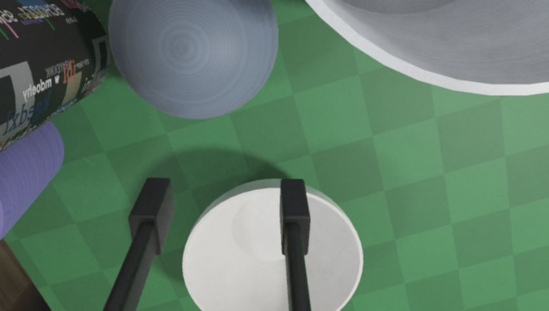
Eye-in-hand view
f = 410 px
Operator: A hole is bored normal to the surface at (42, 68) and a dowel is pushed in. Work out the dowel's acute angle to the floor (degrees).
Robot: 0°
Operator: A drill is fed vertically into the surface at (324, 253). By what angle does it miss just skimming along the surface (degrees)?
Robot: 43°
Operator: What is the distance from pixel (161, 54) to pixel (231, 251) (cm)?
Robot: 14 centimetres
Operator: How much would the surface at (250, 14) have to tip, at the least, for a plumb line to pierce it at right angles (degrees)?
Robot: 50°
